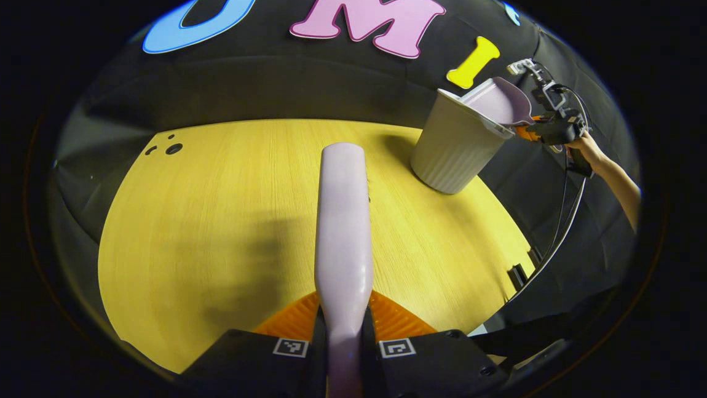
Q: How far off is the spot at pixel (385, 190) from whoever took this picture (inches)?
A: 18.5 in
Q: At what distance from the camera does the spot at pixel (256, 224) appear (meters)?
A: 0.311 m
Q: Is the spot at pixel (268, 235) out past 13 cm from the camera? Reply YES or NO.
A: YES
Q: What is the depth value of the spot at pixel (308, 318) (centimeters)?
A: 9.3 cm
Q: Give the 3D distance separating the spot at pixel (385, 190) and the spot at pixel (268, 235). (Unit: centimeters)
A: 29.1 cm
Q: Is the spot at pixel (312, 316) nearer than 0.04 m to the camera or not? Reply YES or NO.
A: NO
